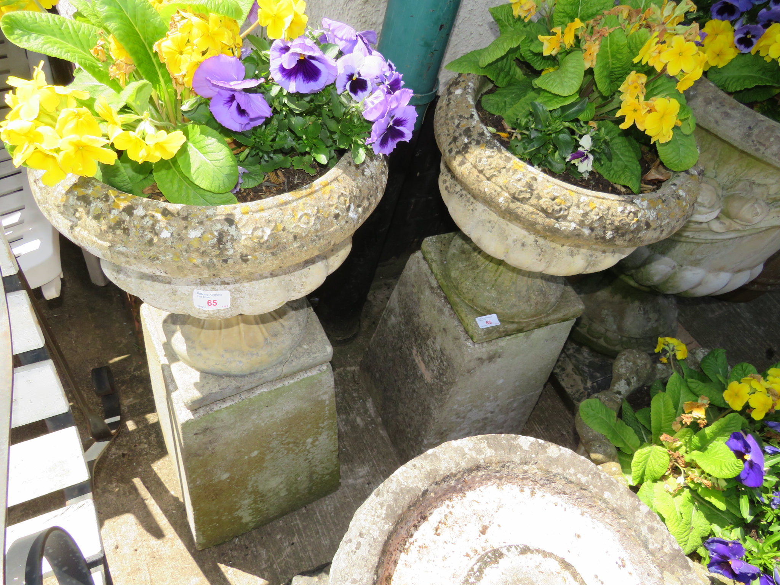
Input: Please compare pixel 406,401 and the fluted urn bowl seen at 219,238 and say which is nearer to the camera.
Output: fluted urn bowl seen at 219,238
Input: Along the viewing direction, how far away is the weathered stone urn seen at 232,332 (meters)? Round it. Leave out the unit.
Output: 1.3
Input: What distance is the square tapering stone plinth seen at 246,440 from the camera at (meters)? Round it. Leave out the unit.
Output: 1.4
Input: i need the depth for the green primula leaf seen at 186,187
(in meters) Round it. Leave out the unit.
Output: 1.0
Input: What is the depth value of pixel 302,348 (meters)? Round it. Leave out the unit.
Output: 1.4
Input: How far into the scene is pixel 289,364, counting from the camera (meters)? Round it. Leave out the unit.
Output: 1.4
